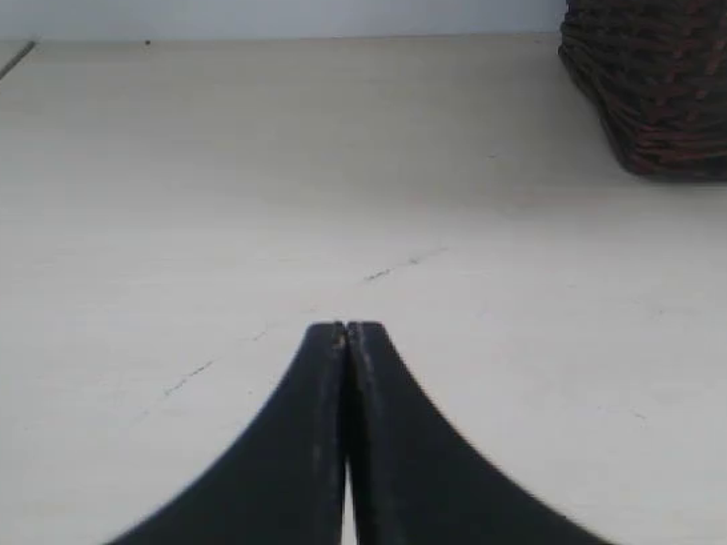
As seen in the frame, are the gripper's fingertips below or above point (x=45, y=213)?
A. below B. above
A.
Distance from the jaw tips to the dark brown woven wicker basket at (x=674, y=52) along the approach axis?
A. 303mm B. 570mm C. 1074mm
A.
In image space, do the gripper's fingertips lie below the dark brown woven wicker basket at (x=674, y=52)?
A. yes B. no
A.
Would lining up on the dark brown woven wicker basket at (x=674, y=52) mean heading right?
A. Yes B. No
A.
